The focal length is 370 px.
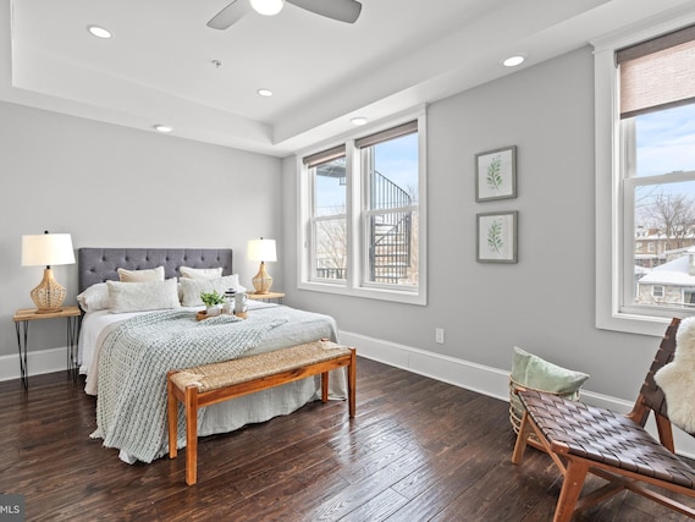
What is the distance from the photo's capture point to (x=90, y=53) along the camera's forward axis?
293cm

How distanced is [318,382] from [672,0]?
321 centimetres

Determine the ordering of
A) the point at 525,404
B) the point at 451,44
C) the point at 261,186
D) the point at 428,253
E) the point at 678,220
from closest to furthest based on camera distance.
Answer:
the point at 525,404
the point at 678,220
the point at 451,44
the point at 428,253
the point at 261,186

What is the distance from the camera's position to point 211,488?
182 cm

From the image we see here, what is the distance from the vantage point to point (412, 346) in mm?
3658

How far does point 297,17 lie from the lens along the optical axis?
8.50 feet

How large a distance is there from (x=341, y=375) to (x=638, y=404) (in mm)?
1845

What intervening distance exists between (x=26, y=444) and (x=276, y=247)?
11.5 ft

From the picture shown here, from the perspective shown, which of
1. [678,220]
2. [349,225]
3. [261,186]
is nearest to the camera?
[678,220]

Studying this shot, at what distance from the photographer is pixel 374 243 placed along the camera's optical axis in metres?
4.25

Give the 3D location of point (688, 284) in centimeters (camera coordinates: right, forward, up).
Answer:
(201, 228, -14)

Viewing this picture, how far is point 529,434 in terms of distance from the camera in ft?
7.68

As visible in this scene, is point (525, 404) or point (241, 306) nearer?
point (525, 404)

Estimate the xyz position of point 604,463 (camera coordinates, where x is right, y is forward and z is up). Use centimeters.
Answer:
(98, 146, -78)

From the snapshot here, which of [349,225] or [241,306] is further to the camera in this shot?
[349,225]

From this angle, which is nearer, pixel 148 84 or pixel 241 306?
pixel 241 306

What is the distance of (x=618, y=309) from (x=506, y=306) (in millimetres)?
711

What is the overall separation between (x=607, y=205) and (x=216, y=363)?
269 centimetres

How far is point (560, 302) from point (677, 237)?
748mm

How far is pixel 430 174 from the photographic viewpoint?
11.4 feet

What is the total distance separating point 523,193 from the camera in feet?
9.36

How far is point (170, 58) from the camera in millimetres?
3033

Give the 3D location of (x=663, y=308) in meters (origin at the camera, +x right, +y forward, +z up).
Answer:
(1.93, 2.35, -0.29)
